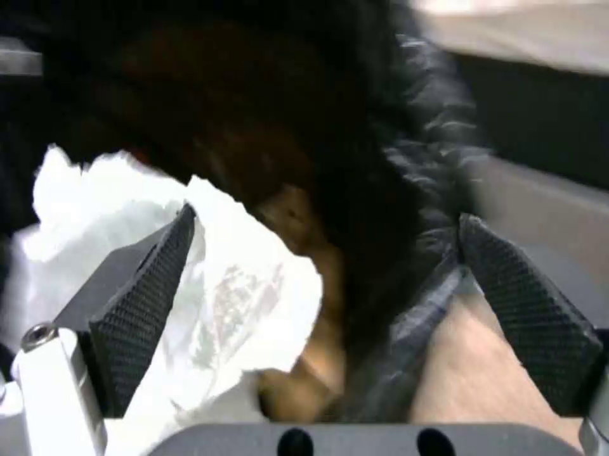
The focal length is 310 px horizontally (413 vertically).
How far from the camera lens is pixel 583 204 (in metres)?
0.46

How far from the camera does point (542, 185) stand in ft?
1.58

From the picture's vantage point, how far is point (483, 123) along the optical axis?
1.675 ft

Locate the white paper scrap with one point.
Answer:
(240, 297)
